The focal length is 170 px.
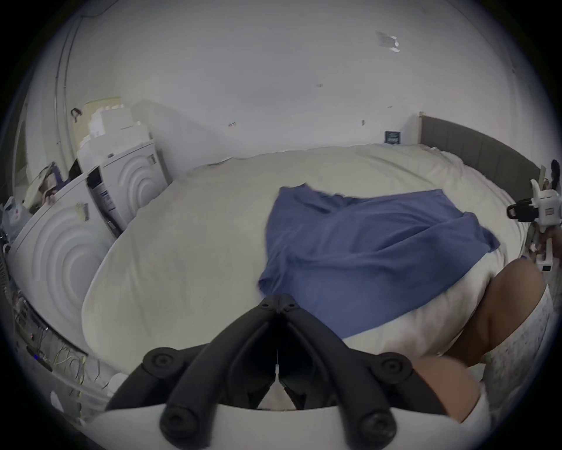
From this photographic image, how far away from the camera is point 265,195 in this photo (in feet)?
1.791

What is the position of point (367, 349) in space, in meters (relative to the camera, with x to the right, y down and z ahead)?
(0.122, 0.177, 0.172)

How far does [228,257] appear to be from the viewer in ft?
1.136

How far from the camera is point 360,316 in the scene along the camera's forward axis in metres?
0.209

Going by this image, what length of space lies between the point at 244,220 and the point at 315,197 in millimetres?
213

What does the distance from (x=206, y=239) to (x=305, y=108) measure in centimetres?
109.6

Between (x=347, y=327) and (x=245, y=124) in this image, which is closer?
(x=347, y=327)

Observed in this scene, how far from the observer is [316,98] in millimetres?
932

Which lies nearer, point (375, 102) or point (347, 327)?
point (347, 327)

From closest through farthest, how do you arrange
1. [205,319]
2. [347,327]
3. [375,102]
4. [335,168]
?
[347,327] < [205,319] < [335,168] < [375,102]

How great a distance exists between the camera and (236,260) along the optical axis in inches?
13.28

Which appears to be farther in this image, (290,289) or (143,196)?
(143,196)

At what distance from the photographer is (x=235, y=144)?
1.099 meters

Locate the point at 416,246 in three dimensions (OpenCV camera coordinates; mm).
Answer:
(284, 44, 271)

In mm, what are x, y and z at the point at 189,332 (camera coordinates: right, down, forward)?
(-157, 182, 216)

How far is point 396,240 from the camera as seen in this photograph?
0.301 meters

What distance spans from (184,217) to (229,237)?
246 mm

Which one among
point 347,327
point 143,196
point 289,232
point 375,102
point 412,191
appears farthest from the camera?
point 375,102

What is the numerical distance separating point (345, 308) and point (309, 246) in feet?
0.457

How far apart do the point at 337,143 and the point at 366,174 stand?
70.2 cm

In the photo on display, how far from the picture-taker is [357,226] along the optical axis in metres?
0.351

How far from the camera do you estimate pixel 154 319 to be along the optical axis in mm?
231

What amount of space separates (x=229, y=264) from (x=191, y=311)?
0.125 m
